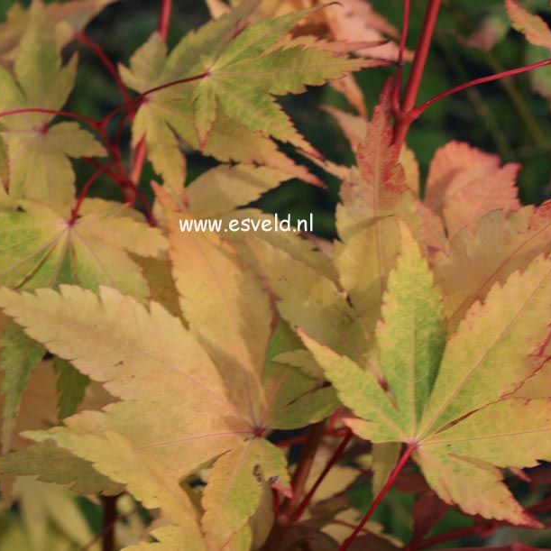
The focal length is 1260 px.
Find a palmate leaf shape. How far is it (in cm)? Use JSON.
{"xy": [470, 381], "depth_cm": 26.3}
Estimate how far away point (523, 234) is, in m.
0.273
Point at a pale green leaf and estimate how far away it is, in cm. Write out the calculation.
Pixel: (15, 373)
Opposite edges: (4, 452), (18, 326)
Size in the image = √((18 - 4)² + (452 - 326)²) = 127 px
Real size ≈ 2.9 cm
Depth = focal length × real size / size in the image = 1260 × 2.9 / 127 = 28.8 cm
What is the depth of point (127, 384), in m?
0.270
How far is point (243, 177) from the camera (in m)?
0.326
